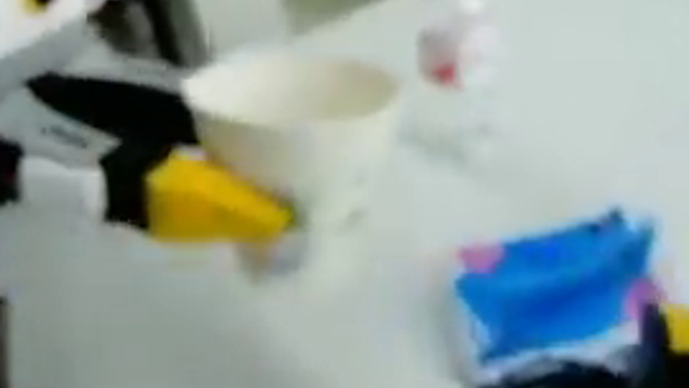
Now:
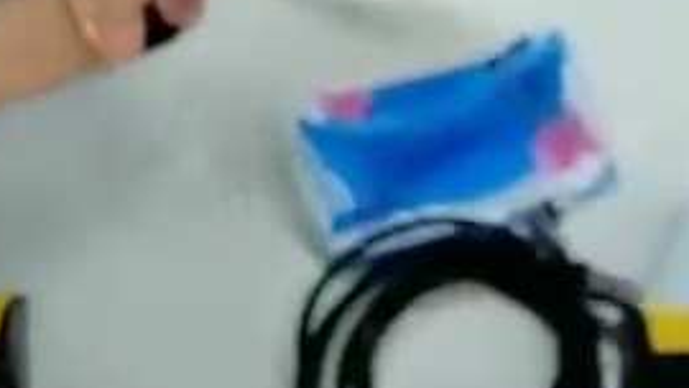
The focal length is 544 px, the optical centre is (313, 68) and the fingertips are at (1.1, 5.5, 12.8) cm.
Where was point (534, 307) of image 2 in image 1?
out of view
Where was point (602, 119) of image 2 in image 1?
[674, 282]
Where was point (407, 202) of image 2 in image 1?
[531, 342]
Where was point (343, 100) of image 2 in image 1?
[477, 255]
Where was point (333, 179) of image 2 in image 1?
[476, 322]
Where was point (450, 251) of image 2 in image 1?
[563, 383]
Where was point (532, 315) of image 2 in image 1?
out of view
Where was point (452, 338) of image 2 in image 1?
out of view
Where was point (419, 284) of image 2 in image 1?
out of view
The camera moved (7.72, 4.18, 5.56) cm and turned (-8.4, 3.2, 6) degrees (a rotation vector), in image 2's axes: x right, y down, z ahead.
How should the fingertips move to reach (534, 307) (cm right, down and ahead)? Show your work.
Match in image 1: out of view, so can't triangulate
Depth by eye ≈ 17.2 cm
Right of the camera ≈ 8.0 cm
Down from the camera ≈ 8.7 cm
From the fingertips = (right, down, depth) − fingertips = (8.0, 8.7, 17.2) − (1.1, 5.5, 12.8) = (6.9, 3.2, 4.4) cm
Between the fingers? no
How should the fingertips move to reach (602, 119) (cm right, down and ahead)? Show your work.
Match in image 1: (674, 282)
Lens distortion: too large to triangulate
Depth by eye ≈ 23.6 cm
Right of the camera ≈ 14.0 cm
Down from the camera ≈ 2.4 cm
From the fingertips = (right, down, depth) − fingertips = (14.0, 2.4, 23.6) − (1.1, 5.5, 12.8) = (12.9, -3.1, 10.8) cm
Between the fingers? no
